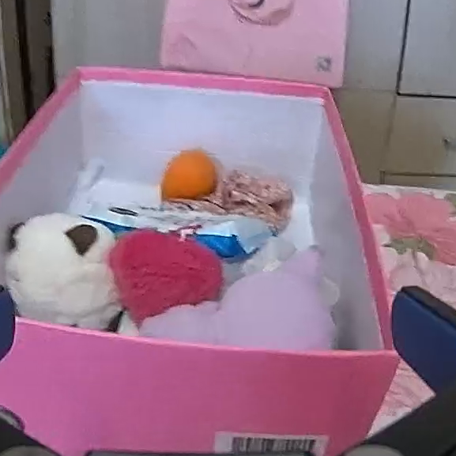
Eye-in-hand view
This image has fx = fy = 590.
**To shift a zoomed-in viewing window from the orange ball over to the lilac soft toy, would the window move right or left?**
right

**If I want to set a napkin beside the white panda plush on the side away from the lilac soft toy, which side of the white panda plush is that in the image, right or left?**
left

